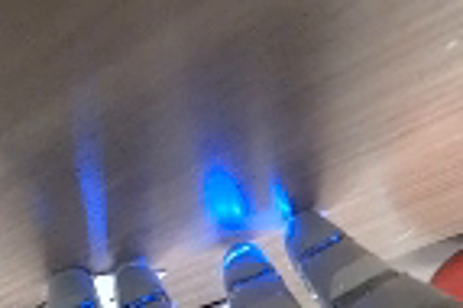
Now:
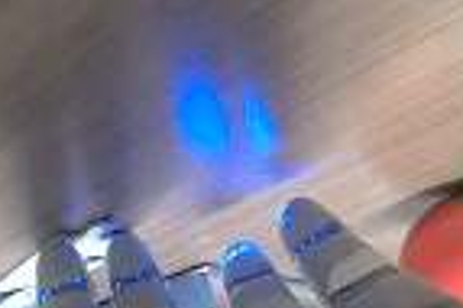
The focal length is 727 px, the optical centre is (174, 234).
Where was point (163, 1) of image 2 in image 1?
[230, 75]
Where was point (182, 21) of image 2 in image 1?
[245, 91]
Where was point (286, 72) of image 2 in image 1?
[333, 134]
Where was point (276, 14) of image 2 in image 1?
[332, 86]
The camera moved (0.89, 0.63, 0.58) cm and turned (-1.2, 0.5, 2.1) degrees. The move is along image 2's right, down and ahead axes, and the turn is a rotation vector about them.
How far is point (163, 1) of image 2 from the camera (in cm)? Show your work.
In image 1: (230, 75)
Lens distortion: small, but non-square pixels can throw off triangulation
Estimated depth ≈ 11.1 cm
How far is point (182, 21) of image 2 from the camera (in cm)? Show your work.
In image 1: (245, 91)
Lens distortion: small, but non-square pixels can throw off triangulation
Estimated depth ≈ 11.8 cm
